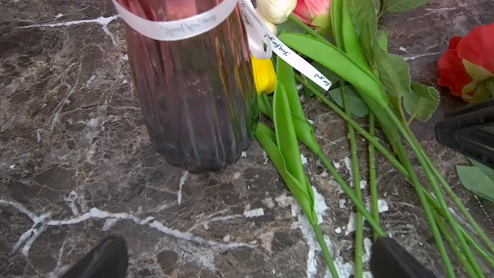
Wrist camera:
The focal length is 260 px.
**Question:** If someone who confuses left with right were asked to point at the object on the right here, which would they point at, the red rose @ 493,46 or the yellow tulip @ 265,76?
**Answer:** The yellow tulip

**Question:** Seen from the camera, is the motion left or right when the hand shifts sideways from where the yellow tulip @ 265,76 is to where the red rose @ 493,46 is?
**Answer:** Right

